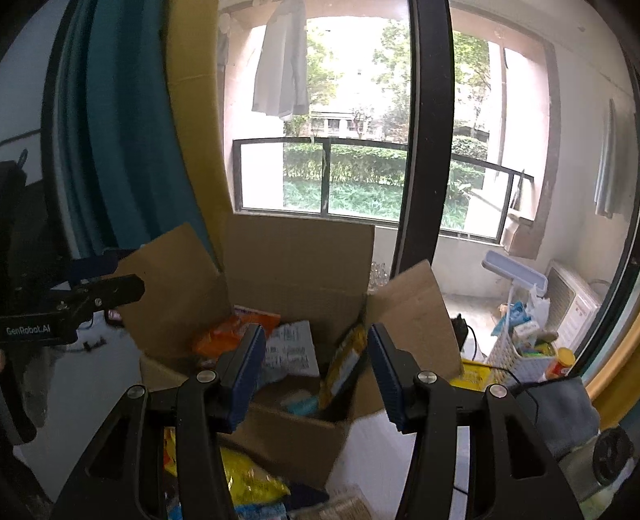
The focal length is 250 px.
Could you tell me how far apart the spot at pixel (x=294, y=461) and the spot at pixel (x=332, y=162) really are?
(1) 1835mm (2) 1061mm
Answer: 1
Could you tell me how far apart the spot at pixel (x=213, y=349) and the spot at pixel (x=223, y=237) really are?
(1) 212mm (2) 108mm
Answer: 1
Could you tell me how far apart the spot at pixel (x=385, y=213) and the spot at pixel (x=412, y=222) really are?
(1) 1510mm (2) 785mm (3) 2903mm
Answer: 1
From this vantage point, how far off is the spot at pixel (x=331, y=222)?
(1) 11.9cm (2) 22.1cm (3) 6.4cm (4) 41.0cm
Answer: 4
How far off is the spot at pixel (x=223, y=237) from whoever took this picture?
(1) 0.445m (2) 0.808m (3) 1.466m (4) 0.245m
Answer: 1
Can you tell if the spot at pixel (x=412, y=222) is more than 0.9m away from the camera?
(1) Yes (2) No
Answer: 2
